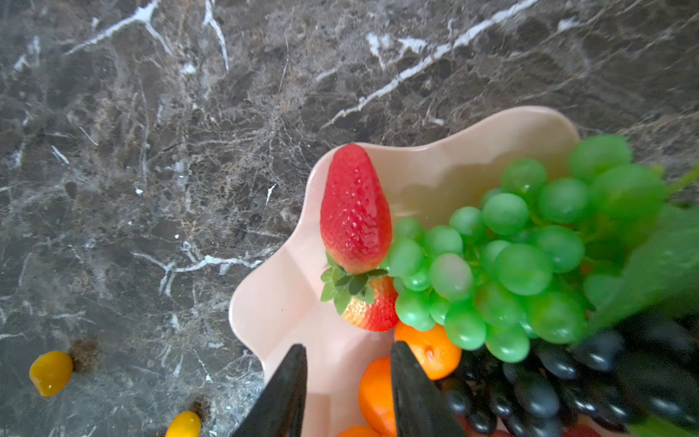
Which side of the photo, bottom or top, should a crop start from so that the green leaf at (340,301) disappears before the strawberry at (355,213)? Bottom
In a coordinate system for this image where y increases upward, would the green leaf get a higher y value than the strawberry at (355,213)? No
